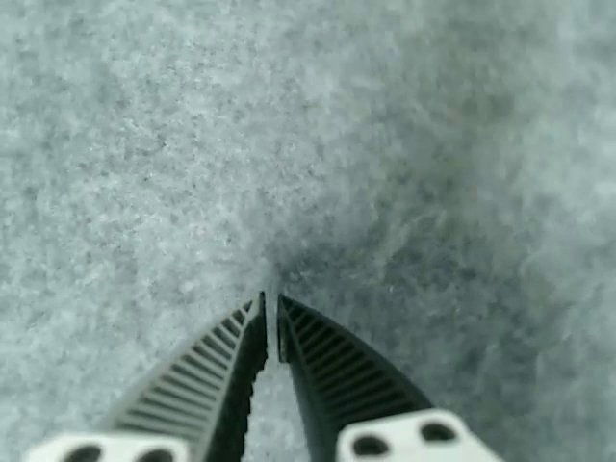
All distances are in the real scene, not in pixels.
> how far apart pixel <98, 197> and pixel <150, 346>
Best guess: 6.1 cm.
> What's the distance from my viewpoint to pixel <61, 239>?
Approximately 17.5 cm.
> I want to know how far pixel <328, 194> is from the camera.
Close to 16.0 cm.
> For this image, determine the depth of pixel <145, 328>.
Looks like 16.5 cm.
> What's the camera's distance to pixel <150, 346>?
That's 16.4 cm.
> the depth at pixel <98, 197>?
It's about 17.3 cm away.
